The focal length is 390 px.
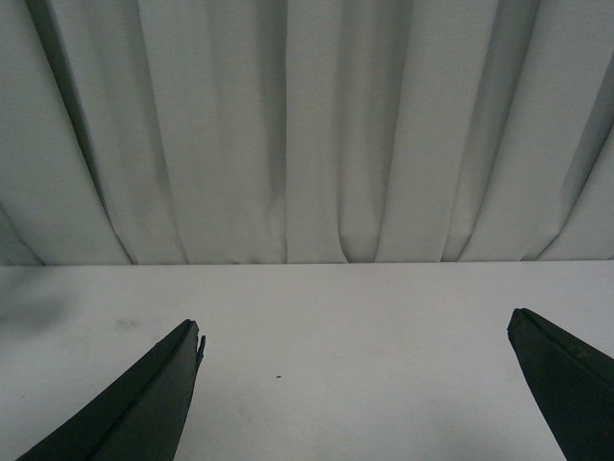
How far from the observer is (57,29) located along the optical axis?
0.38 metres

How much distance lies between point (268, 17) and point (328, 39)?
62 millimetres

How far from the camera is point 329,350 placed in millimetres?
419

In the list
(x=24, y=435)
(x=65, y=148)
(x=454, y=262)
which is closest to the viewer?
(x=24, y=435)

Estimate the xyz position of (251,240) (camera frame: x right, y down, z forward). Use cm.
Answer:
(-7.5, 1.3, 52.0)

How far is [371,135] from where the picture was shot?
43.6cm

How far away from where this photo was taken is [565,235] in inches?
20.47

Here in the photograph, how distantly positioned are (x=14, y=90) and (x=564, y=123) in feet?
1.92

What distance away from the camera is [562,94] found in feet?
1.30

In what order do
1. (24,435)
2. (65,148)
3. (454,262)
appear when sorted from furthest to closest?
1. (454,262)
2. (65,148)
3. (24,435)

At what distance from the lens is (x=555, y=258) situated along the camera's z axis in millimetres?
549

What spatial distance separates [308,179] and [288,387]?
0.751 ft

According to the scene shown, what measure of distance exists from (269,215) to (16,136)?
29.7 centimetres

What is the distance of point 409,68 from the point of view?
1.254ft

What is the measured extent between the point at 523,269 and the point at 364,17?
15.51 inches

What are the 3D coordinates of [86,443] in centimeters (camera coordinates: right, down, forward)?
(-3.6, 3.4, 6.1)

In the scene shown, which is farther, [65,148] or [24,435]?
[65,148]

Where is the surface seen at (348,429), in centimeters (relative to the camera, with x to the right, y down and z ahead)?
(3.7, 17.8, 33.9)

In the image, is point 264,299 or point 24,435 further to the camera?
point 264,299

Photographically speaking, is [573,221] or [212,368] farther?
[573,221]

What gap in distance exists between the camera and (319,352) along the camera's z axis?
41.7 centimetres

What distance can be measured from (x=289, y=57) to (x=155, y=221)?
27.2 cm

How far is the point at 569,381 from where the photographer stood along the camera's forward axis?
3.13 inches
